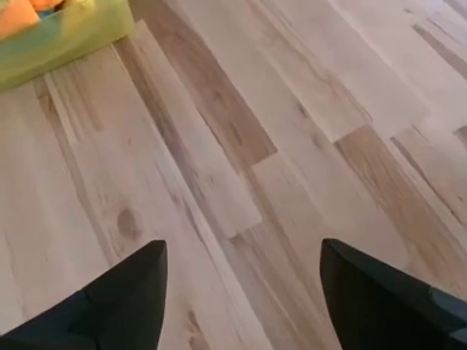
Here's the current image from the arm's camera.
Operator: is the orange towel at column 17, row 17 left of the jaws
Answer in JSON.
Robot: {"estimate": true}
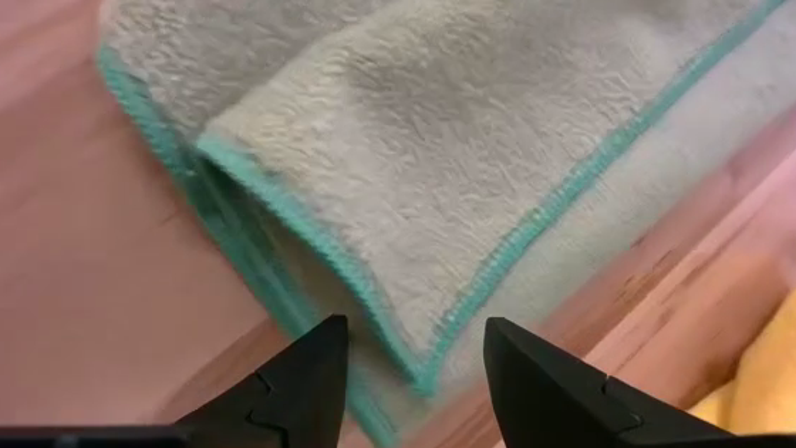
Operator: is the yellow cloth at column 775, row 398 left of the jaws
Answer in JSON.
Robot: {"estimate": false}
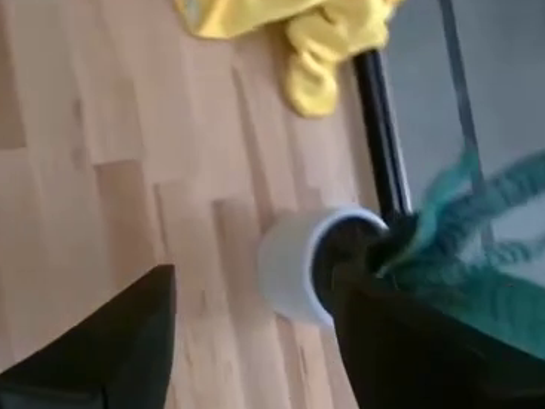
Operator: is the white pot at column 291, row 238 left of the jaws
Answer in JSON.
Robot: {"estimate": false}
